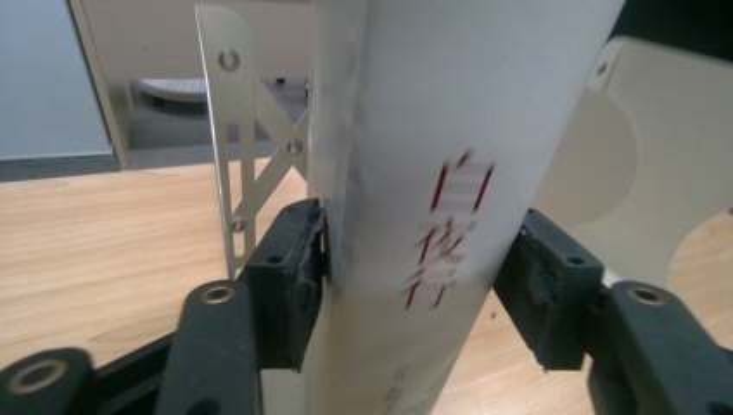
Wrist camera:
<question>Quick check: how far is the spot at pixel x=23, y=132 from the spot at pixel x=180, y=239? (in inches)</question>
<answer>53.7in</answer>
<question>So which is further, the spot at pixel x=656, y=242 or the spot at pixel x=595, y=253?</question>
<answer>The spot at pixel x=595, y=253</answer>
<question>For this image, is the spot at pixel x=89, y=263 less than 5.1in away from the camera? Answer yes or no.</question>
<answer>No</answer>
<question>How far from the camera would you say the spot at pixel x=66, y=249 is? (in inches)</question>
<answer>10.2in</answer>
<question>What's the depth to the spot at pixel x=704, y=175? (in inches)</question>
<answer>9.9in</answer>
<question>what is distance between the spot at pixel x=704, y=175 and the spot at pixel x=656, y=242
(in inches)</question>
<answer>2.4in</answer>
